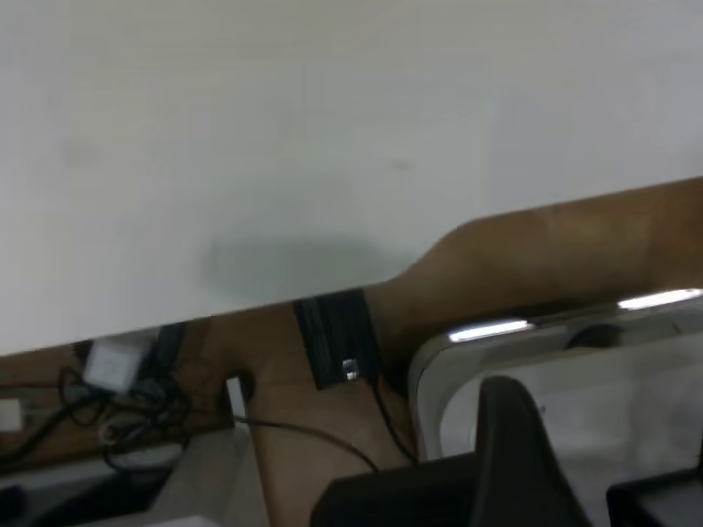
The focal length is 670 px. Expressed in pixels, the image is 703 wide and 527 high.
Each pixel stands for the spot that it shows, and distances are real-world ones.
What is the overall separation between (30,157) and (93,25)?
0.078 metres

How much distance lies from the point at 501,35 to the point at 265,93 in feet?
0.440

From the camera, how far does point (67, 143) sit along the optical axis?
364mm

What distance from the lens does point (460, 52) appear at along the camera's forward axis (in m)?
0.374

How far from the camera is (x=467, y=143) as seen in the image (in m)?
0.378

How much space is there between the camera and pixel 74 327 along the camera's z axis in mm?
371

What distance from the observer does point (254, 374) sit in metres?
1.121

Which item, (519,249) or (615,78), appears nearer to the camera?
(615,78)

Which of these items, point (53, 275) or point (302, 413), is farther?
point (302, 413)

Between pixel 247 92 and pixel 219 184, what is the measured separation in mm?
53

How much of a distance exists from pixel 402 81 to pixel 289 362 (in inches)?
31.70

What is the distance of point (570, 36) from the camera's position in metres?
0.377

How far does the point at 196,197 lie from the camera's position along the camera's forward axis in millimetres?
370

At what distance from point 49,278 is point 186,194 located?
8.6 centimetres

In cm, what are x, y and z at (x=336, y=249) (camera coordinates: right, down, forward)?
(-1.3, -1.2, 37.8)

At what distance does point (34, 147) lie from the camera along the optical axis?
363mm

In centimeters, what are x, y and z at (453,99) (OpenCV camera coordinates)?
(5.2, -9.6, 37.6)

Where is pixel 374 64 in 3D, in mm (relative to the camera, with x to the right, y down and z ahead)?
(8, -114, 371)

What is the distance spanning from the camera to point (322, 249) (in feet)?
1.237

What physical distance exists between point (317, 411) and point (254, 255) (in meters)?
0.799

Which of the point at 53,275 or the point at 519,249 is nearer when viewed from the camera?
the point at 53,275
